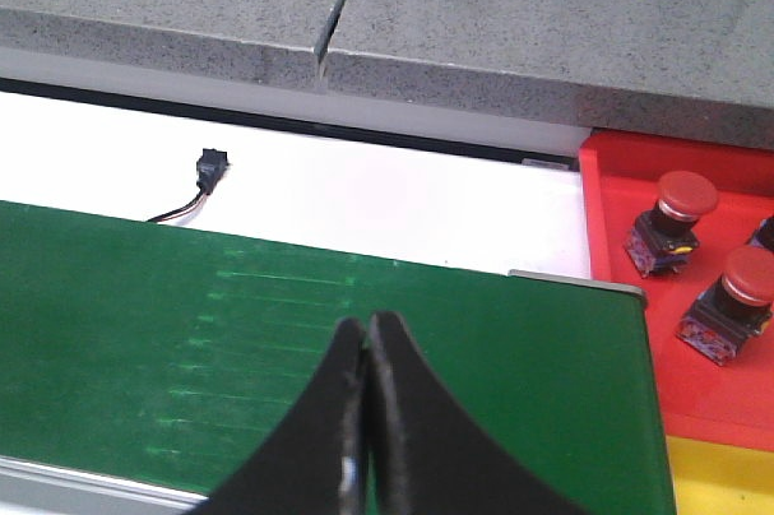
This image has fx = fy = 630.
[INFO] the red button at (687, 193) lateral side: right
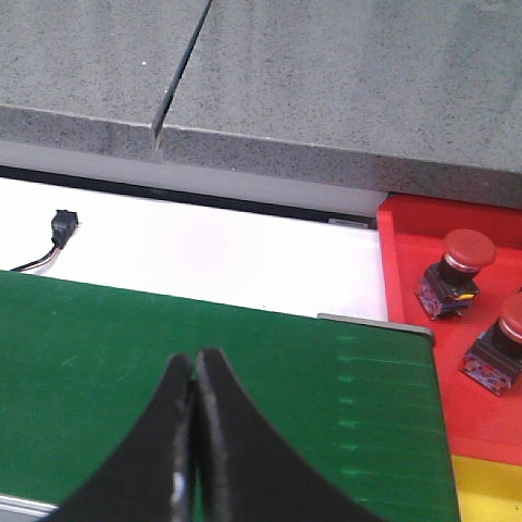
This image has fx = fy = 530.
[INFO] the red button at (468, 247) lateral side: right
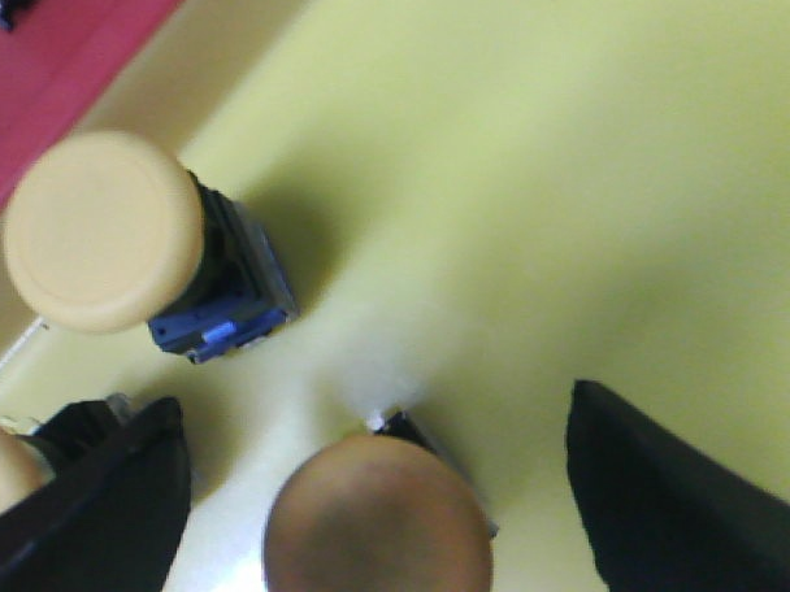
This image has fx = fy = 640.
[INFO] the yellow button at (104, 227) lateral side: left
